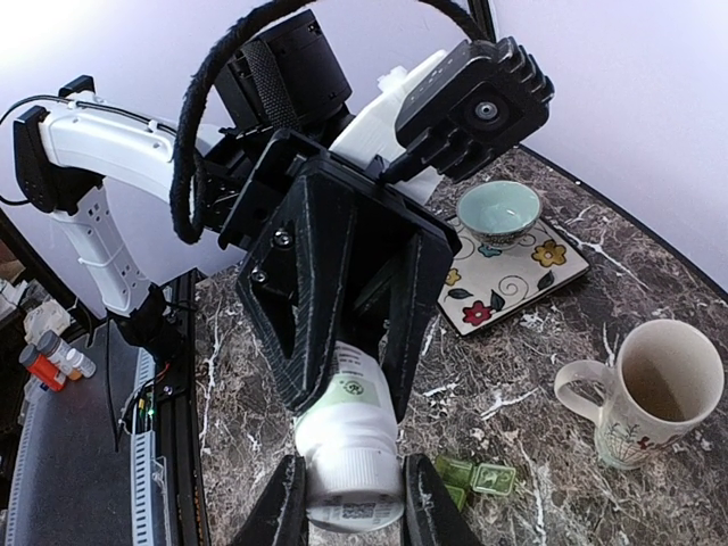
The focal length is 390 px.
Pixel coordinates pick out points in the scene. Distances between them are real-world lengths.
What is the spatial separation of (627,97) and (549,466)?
1.607 feet

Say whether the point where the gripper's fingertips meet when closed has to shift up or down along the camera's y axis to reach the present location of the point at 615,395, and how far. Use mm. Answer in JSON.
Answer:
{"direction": "down", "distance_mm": 40}

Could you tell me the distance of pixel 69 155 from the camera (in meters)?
0.269

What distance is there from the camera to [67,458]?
1.635 feet

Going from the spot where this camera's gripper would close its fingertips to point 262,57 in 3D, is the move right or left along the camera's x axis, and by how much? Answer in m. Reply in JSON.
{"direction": "left", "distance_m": 0.048}

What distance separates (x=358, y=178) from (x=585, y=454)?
353 millimetres

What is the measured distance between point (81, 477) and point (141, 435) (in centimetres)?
15.1

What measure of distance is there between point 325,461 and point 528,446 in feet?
1.117

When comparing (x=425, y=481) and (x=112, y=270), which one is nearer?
(x=425, y=481)

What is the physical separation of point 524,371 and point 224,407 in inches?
15.32

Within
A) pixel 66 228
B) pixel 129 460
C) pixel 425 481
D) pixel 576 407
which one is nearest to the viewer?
pixel 425 481

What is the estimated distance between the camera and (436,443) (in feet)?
1.250

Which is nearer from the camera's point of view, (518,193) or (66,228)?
(66,228)

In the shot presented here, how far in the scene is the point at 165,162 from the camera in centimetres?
25.4

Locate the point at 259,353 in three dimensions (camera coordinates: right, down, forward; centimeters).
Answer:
(-13.6, 11.5, 54.9)

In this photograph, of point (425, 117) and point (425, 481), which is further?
point (425, 117)

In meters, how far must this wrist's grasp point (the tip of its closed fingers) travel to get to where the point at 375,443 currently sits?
0.011

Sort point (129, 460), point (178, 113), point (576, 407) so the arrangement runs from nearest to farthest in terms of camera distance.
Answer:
point (576, 407) → point (129, 460) → point (178, 113)

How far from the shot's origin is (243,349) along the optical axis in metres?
0.564

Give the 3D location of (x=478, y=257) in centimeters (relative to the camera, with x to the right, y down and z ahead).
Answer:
(17.7, -2.3, 53.4)

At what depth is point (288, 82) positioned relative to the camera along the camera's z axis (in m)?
0.189

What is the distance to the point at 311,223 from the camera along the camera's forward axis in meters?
0.127

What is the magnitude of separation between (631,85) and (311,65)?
0.479 meters

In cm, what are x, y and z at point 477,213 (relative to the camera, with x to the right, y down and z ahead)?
(17.7, -8.7, 53.3)

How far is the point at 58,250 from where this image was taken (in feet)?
2.090

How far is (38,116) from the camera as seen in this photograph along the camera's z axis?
24.6 centimetres

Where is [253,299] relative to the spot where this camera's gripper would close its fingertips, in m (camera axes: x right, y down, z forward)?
(-0.040, -0.042, 0.057)
